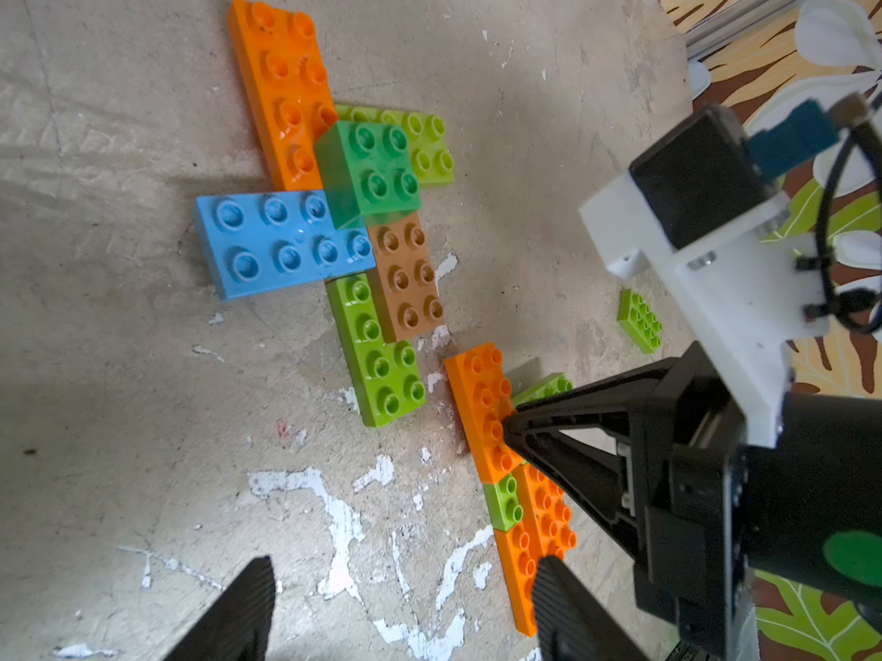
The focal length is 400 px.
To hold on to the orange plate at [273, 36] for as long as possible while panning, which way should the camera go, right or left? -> left
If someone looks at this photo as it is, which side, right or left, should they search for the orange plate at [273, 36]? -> left
